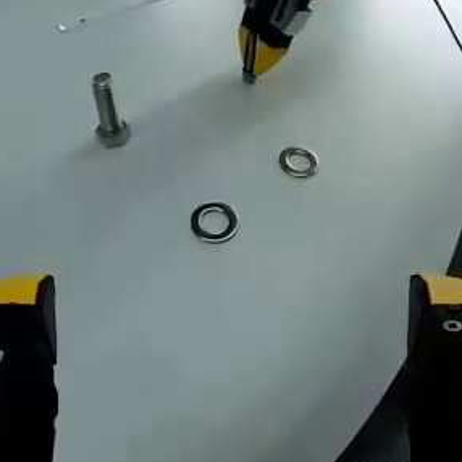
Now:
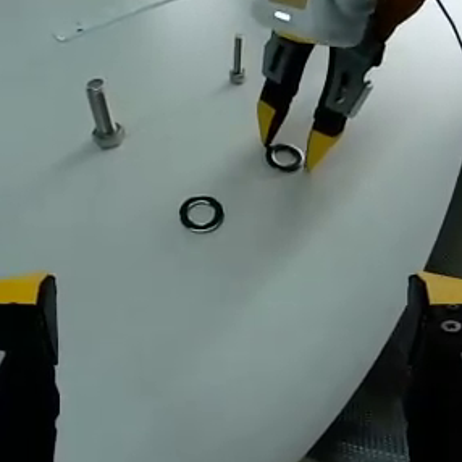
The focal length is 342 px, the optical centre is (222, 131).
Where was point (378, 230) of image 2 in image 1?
[394, 241]
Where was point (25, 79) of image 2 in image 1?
[25, 70]
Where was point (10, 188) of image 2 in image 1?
[7, 185]
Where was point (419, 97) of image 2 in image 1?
[431, 104]
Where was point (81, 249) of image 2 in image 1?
[83, 255]
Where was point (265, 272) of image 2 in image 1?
[280, 284]
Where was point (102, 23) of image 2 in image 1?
[107, 14]
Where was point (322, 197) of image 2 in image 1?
[337, 206]
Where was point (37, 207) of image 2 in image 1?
[36, 208]
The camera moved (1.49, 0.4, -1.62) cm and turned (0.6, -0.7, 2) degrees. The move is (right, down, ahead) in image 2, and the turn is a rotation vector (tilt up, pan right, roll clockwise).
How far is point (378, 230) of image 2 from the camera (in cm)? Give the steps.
In image 1: (394, 241)
Lens distortion: too large to triangulate
Estimated depth ≈ 25.0 cm
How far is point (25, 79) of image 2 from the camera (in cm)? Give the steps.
In image 1: (25, 70)
Lens distortion: too large to triangulate
Estimated depth ≈ 41.8 cm
